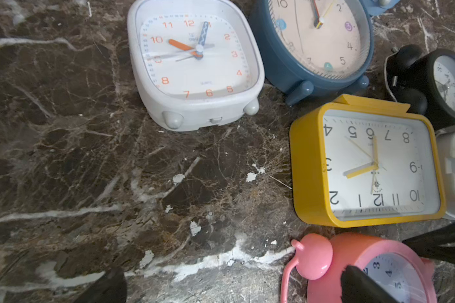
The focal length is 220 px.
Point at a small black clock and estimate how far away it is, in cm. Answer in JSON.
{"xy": [430, 81], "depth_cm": 22.7}
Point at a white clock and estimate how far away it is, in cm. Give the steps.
Location: (195, 54)
Endpoints: (132, 69), (256, 45)
Apparent span = sqrt((256 - 132)^2 + (69 - 45)^2) = 126 px
Physical span ≈ 9.1 cm
Distance = focal length * physical span / apparent span = 220 * 9.1 / 126 = 15.9 cm
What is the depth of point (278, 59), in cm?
19.2
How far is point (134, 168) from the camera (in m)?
0.167
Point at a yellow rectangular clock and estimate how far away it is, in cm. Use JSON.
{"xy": [367, 178], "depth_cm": 20.1}
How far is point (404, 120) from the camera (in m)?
0.222
